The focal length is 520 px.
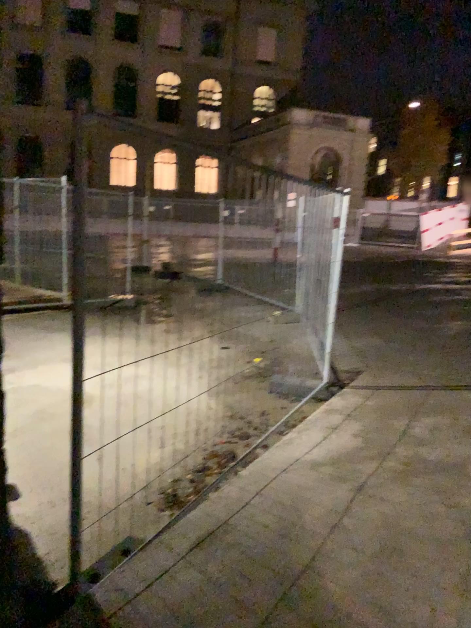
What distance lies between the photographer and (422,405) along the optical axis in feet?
15.5

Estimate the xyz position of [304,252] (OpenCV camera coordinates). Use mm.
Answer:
(550, -430, 4133)

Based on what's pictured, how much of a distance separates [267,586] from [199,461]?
1362mm

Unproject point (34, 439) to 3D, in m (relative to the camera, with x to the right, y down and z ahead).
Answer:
(-1.42, 0.94, 3.72)

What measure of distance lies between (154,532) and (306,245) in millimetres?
2501

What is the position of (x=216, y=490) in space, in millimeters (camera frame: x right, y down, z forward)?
(-102, 1003, 2859)

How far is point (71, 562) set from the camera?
1985 millimetres

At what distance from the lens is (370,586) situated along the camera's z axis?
212 cm

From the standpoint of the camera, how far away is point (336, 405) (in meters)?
4.59

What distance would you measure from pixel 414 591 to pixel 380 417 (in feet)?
7.44

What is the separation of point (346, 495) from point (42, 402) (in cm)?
267

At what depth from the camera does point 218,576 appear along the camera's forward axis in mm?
2074

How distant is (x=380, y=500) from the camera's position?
2.86 m

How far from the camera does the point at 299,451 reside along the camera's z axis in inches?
137

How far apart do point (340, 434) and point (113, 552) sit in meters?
2.05

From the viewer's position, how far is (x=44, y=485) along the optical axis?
313cm

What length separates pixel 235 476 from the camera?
120 inches
